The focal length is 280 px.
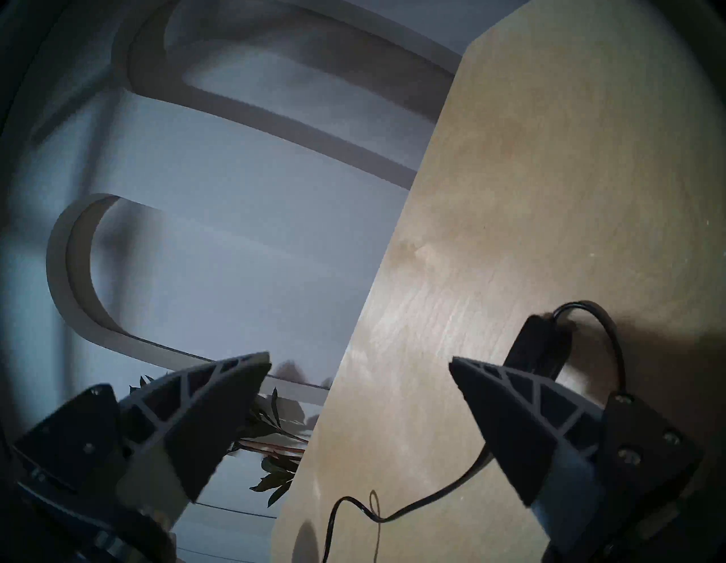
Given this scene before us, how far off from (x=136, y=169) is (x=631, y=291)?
1.68m

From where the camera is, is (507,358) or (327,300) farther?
(327,300)

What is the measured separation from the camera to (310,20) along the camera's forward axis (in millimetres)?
1319

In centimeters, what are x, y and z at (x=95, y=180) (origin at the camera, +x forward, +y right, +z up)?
(112.7, -131.2, 49.2)

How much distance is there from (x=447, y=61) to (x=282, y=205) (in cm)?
123.4

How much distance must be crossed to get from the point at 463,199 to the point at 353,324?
4.721ft

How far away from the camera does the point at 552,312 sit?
5.90 inches

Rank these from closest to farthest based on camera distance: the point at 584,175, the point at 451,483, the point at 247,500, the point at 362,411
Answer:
the point at 584,175 → the point at 451,483 → the point at 362,411 → the point at 247,500

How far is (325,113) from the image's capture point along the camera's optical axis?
1.45 m

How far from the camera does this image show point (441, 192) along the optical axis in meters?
0.33

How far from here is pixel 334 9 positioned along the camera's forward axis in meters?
1.25

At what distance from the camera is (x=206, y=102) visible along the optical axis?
1330 millimetres

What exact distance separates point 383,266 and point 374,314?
0.08 metres

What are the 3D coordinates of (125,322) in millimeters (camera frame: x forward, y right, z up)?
(1447, -1376, -252)

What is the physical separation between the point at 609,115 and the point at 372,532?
395mm

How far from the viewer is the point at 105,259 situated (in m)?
1.36

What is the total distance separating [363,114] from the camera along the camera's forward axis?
147.5 cm

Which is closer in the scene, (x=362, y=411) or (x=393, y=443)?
(x=393, y=443)

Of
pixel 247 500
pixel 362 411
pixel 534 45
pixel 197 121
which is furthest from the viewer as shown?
pixel 247 500

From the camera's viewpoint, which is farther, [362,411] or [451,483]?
[362,411]

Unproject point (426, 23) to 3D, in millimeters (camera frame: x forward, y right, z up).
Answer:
(1240, 360, 1361)

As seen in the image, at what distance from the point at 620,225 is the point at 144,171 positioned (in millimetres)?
1640

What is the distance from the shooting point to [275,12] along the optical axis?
1278 millimetres
